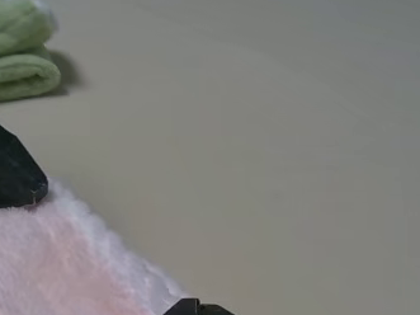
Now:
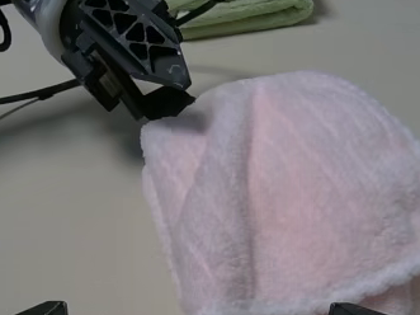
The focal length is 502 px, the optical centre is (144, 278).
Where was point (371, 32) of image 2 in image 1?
[127, 106]
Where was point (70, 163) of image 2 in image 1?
out of view
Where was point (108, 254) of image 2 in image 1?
out of view
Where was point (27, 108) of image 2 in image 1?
out of view
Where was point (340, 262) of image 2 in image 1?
out of view
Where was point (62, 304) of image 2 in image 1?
on the gripper
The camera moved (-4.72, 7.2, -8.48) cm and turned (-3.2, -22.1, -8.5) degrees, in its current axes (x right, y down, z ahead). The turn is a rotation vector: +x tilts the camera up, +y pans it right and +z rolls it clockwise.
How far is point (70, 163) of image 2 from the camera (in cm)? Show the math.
Match in image 1: out of view, so can't triangulate
Depth by eye: about 32.8 cm
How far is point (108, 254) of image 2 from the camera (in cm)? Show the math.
Match in image 1: out of view, so can't triangulate
Depth by eye: about 25.9 cm
